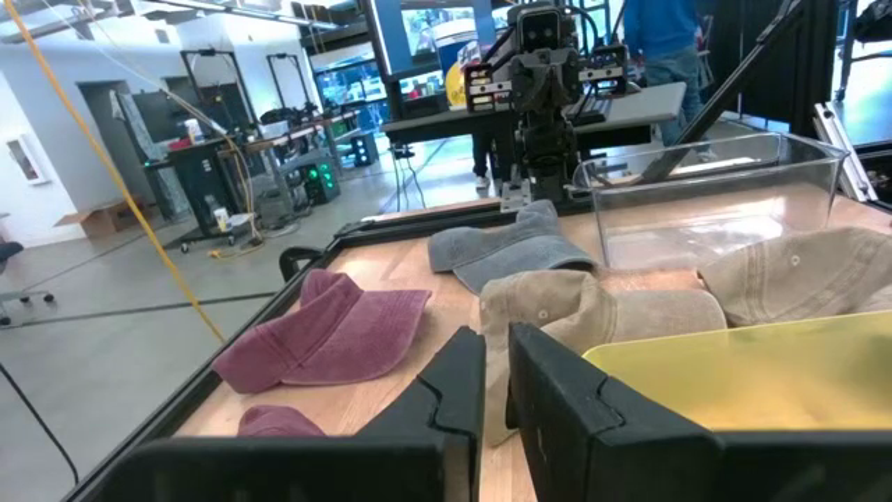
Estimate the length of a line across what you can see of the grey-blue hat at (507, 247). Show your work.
True size ≈ 18.2 cm
Edges: (431, 264), (562, 235)
Size in the image = √((562 - 431)² + (264 - 235)²) = 134 px
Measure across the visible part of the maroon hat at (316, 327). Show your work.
True size ≈ 17.5 cm
Edges: (240, 336), (420, 317)
Size in the image = √((420 - 240)² + (336 - 317)²) = 181 px
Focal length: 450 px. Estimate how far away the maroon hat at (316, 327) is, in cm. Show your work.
Depth = focal length × true size / size in the image = 450 × 17.5 / 181 = 43.5 cm
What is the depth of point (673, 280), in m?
0.464
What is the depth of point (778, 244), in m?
0.369
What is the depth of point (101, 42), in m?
4.665
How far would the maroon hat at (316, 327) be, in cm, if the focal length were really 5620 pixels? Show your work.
Depth = focal length × true size / size in the image = 5620 × 17.5 / 181 = 543.4 cm
